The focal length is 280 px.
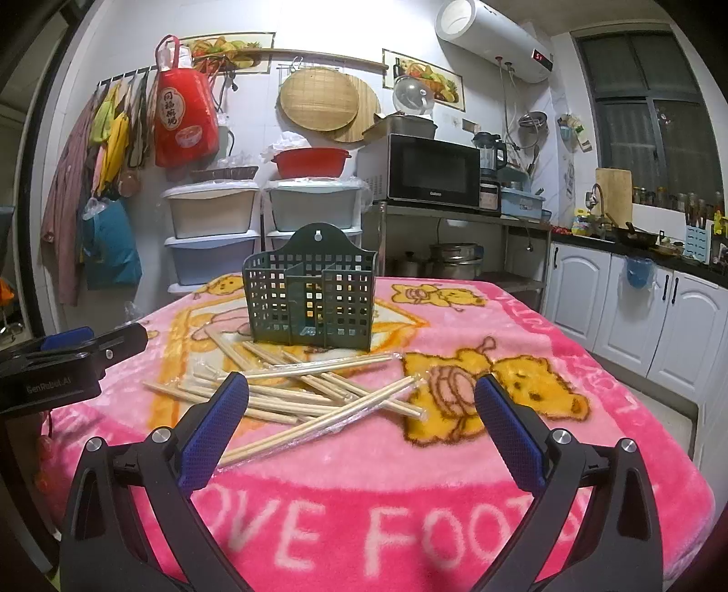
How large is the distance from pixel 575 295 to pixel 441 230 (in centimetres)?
90.7

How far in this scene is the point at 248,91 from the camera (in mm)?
943

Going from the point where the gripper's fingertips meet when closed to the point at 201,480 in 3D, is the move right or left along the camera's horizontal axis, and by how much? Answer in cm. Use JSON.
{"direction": "left", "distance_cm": 4.9}

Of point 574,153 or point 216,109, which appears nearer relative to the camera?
point 216,109

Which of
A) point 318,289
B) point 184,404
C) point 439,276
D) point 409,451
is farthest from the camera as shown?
point 439,276

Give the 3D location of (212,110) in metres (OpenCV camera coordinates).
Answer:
(-0.586, -0.741, 0.797)

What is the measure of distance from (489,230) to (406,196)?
0.977 metres

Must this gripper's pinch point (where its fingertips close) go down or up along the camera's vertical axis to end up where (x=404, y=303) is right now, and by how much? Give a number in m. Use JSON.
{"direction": "up", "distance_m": 0.029}

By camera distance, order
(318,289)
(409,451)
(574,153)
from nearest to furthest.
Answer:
(409,451), (318,289), (574,153)

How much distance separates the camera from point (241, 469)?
164 mm

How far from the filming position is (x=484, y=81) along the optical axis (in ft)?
4.470

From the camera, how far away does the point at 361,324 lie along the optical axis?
354 mm

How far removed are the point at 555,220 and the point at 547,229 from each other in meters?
0.384

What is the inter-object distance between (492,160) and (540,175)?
826 mm

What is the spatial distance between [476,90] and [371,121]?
2.991ft

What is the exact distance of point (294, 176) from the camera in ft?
3.012

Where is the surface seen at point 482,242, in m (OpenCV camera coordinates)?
(0.784, -0.366, 1.672)

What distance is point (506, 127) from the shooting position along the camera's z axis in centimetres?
151.3

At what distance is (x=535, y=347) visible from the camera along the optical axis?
1.102ft

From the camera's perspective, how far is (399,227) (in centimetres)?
142.3

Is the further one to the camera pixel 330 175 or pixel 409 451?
pixel 330 175

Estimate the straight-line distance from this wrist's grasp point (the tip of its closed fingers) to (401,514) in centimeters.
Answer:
10.0

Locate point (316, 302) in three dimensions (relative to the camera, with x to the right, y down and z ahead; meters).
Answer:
(-0.057, 0.004, 0.353)

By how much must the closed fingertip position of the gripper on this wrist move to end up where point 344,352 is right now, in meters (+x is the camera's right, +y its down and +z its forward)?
(-0.022, 0.031, 0.226)

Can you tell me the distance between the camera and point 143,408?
0.205m

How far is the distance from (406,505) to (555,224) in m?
2.076

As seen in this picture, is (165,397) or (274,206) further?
(274,206)
